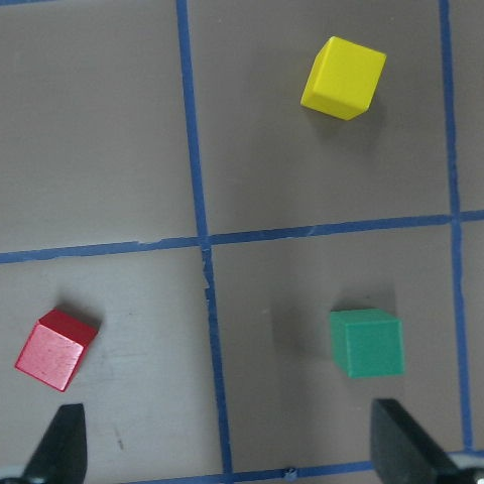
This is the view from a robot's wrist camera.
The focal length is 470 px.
**Question:** Need to know: does aligning with the red block require a leftward move of the jaws? Write 1 for yes and 0 for no.
**Answer:** 1

**Question:** The red block is how far from the camera, in mm? Roughly is fine.
**Answer:** 399 mm.

